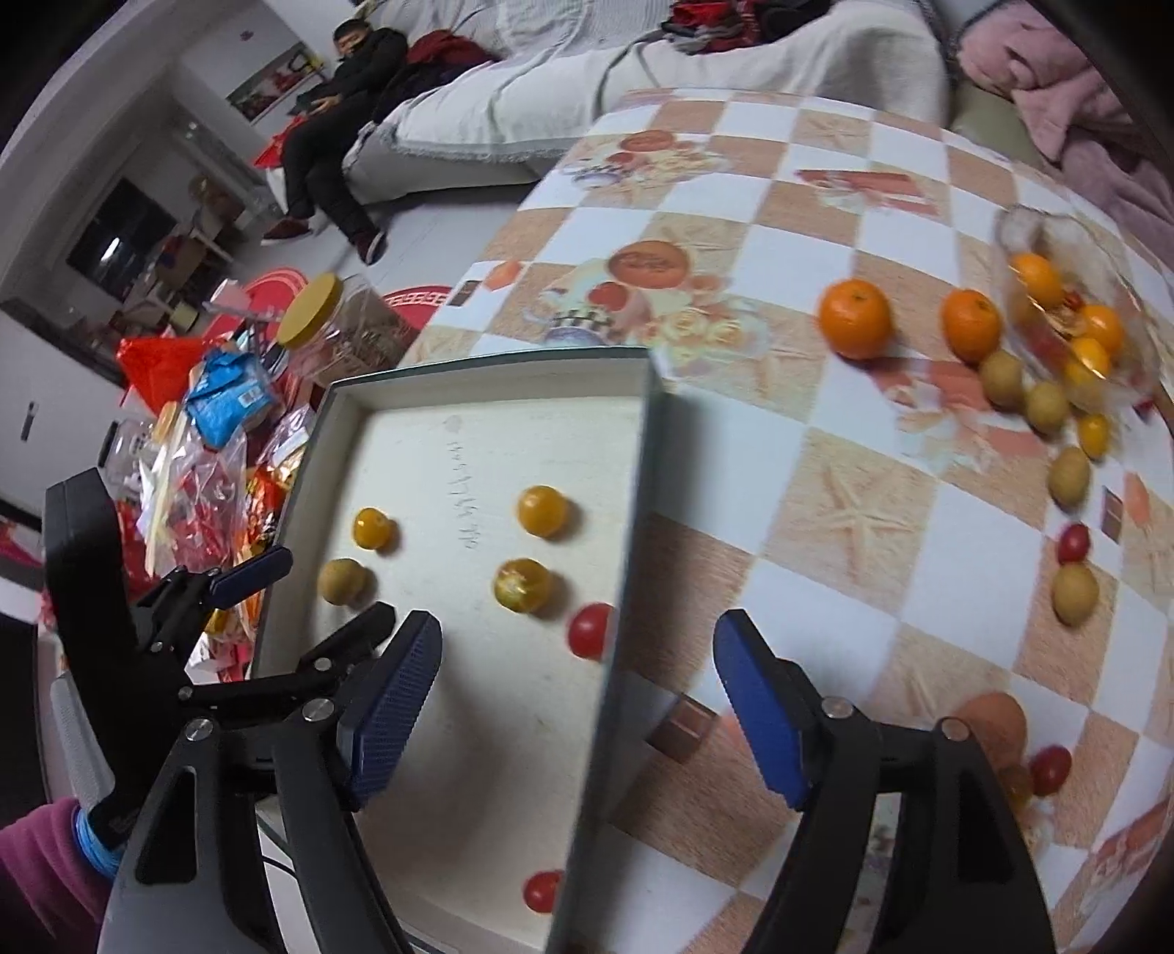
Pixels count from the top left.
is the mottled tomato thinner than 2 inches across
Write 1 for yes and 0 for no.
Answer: 1
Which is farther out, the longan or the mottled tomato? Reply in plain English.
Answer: Of the longan and the mottled tomato, the one sitting further away is the longan.
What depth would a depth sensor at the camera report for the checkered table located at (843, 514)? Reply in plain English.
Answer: From the lens, the checkered table is about 6.3 inches away.
